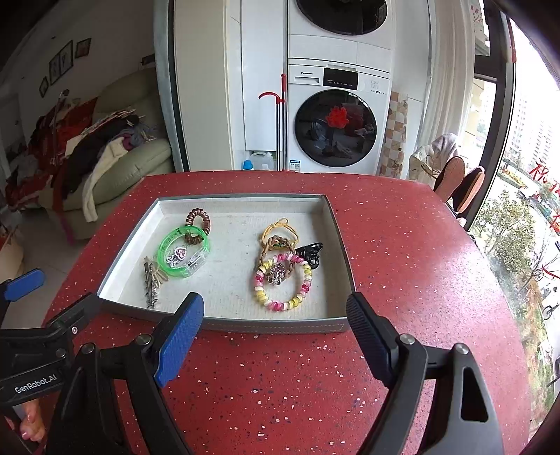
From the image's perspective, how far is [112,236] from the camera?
0.319 metres

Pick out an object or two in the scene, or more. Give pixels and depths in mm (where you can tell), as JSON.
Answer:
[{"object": "brown coil tie", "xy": [198, 226]}, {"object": "braided cord", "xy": [277, 245]}, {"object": "red tabletop", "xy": [402, 245], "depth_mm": 296}, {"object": "pink-yellow coil bracelet", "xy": [282, 283]}, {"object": "green bangle", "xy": [184, 251]}]

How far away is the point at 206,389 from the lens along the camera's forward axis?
15.7 centimetres

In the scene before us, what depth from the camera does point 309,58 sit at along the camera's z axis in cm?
84.2

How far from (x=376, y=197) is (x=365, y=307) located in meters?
0.368

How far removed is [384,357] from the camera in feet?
0.211

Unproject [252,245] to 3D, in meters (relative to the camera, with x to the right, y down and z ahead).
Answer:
(-0.030, 0.009, 0.293)

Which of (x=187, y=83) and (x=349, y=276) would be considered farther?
(x=187, y=83)

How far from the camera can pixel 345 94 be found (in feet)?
3.120

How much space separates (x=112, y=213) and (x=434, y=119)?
1.437 metres

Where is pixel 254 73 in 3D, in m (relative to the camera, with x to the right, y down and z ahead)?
(-0.109, -0.942, 0.956)

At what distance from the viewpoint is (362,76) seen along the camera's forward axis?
85.9 centimetres

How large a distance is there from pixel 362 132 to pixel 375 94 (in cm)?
26.0

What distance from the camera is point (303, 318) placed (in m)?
0.214

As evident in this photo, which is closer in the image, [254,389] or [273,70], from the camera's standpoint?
[254,389]

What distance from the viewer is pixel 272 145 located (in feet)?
4.188

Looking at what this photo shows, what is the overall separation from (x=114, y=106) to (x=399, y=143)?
6.589 ft

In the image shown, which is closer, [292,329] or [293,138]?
[292,329]
